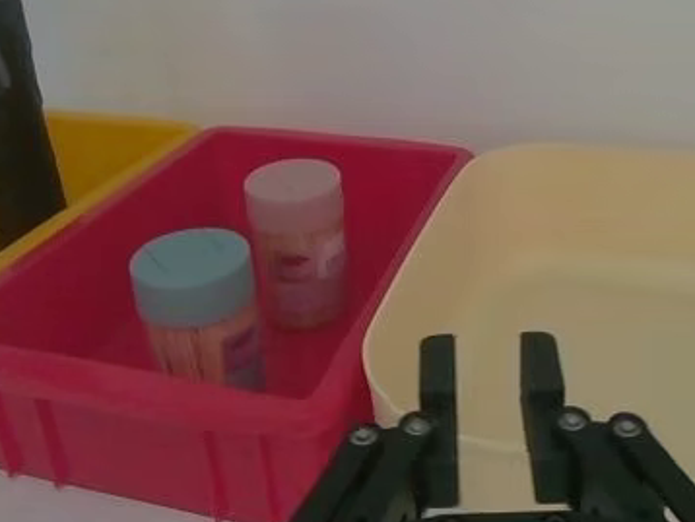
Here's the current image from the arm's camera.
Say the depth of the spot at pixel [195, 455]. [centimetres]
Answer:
Approximately 30.3cm.
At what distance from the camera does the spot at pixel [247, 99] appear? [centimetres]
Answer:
Depth: 55.5cm.
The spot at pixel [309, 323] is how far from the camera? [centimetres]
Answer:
41.6cm or so.
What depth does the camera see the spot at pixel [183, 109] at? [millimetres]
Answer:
Its depth is about 576mm.
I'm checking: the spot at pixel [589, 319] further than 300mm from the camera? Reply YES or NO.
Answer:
YES.
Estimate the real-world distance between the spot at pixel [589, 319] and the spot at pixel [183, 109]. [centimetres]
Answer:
Somewhere around 33.4cm.
